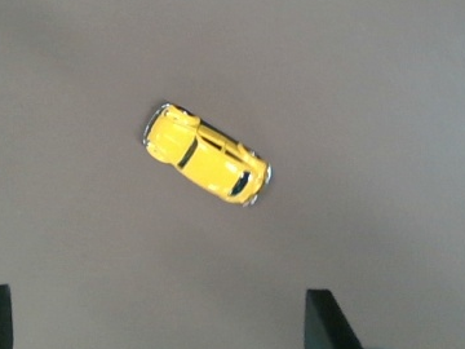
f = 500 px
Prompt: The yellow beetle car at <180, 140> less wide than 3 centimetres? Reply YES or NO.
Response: NO

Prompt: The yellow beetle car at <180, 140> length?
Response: 11.1 centimetres

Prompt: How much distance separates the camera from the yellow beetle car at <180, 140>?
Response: 40.6 centimetres

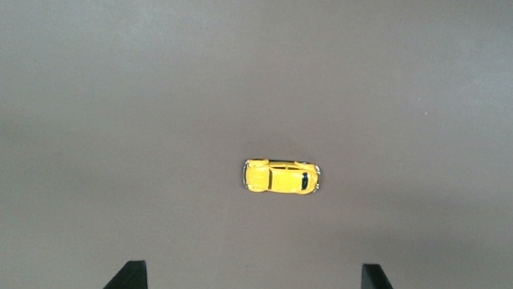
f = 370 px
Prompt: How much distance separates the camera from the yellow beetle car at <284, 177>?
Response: 52.1 centimetres

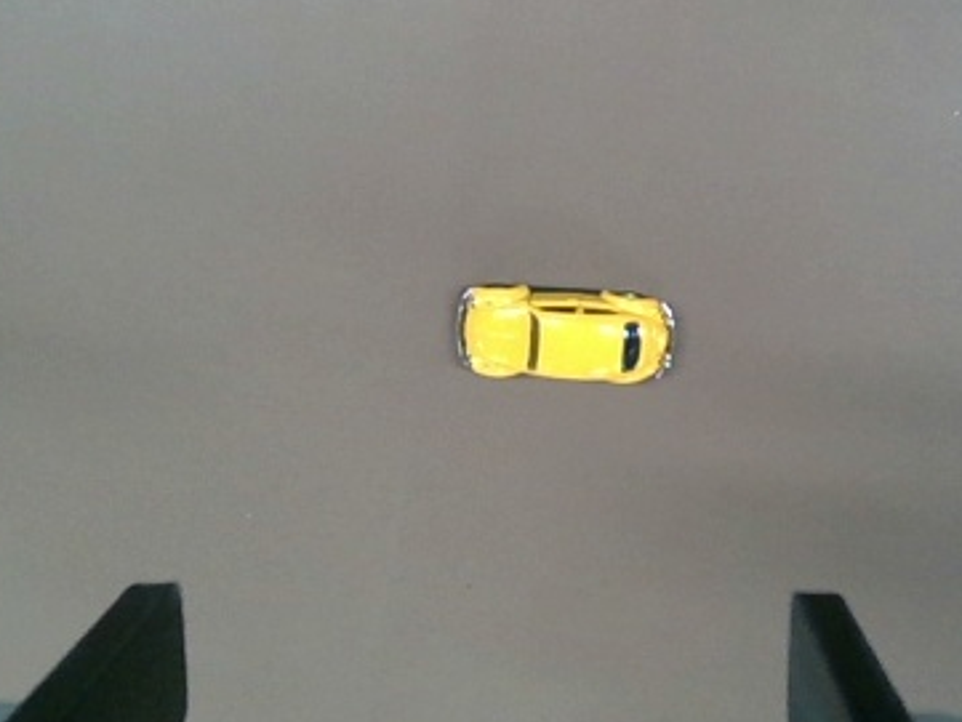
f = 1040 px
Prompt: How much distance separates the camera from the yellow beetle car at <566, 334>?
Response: 52.0 centimetres

